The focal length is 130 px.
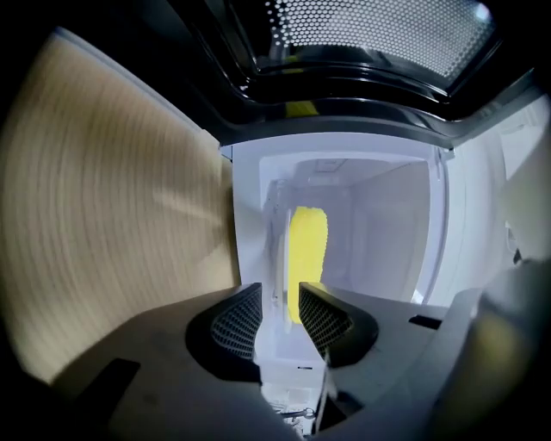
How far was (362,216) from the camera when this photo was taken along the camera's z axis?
0.901 ft

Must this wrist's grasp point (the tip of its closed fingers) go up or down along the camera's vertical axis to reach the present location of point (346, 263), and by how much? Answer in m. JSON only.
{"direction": "down", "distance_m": 0.074}

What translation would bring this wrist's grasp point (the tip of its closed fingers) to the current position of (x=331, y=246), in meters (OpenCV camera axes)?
(0.138, 0.021, 0.225)

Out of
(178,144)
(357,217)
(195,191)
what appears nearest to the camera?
(178,144)

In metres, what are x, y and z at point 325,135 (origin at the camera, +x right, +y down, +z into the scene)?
(0.037, -0.063, 0.085)

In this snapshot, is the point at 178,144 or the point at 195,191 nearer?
the point at 178,144

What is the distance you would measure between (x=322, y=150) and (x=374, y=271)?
0.887ft

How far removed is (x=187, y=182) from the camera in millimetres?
76

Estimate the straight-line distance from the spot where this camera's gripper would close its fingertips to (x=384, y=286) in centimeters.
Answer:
22.1

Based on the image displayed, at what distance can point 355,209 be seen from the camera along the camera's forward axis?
30.0 centimetres

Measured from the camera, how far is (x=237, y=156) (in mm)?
110

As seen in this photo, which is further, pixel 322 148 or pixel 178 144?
pixel 322 148

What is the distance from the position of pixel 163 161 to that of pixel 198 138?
35 millimetres

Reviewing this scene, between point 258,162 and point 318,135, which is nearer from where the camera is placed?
point 318,135

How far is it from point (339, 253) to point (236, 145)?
35.1 cm

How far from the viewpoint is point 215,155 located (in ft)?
0.325

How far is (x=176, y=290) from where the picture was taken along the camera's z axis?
0.220 feet

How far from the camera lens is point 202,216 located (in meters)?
0.094

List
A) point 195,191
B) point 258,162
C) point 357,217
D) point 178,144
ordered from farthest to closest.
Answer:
point 357,217
point 258,162
point 195,191
point 178,144

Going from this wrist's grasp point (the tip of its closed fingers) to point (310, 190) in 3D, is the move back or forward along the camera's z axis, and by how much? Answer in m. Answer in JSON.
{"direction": "forward", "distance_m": 0.208}

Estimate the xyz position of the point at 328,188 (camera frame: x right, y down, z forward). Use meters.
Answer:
(0.130, -0.080, 0.313)

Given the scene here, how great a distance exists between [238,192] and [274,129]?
0.063 meters

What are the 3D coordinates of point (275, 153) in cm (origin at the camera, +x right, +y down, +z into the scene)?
(-0.2, -5.6, 10.3)

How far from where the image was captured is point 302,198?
323 millimetres

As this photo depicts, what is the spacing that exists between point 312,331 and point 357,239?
0.285m

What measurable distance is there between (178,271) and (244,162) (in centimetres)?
10.2

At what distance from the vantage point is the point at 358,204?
0.284 metres
